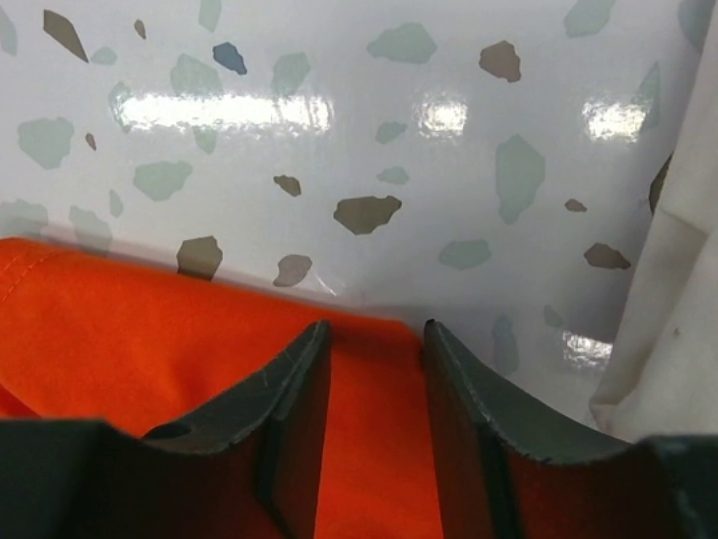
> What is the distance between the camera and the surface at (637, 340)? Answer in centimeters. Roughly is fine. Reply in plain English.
Along the camera's viewing axis, the surface at (637, 340) is 11 centimeters out.
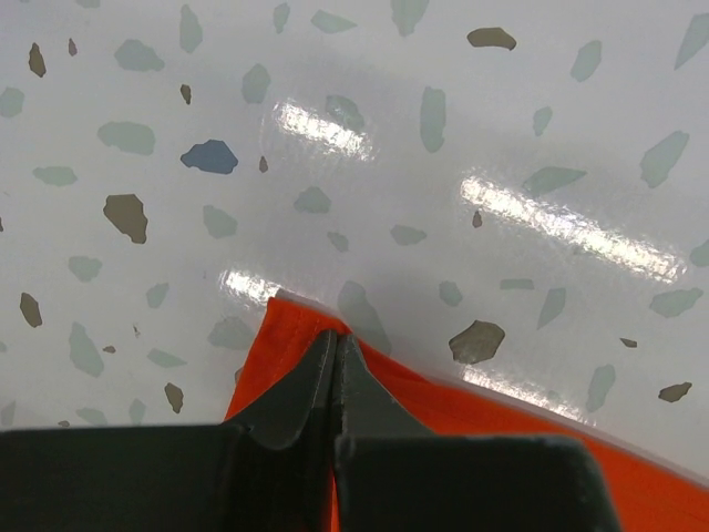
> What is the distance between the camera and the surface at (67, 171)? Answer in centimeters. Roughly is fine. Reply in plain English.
Along the camera's viewing axis, the surface at (67, 171) is 15 centimeters out.
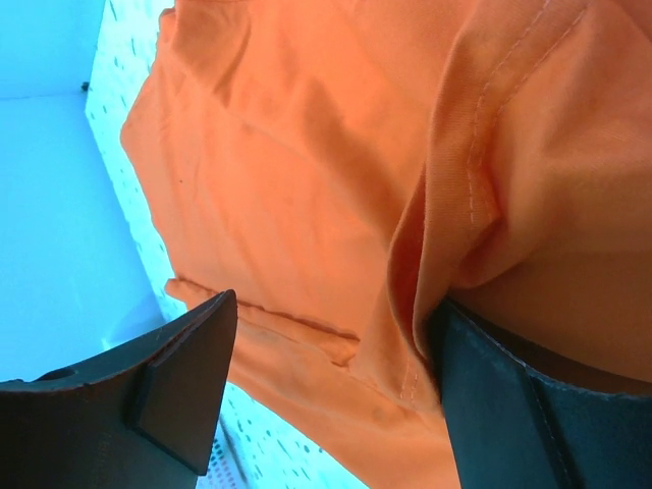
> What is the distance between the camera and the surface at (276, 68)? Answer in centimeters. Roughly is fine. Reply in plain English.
Along the camera's viewing axis, the surface at (276, 68) is 18 centimeters out.
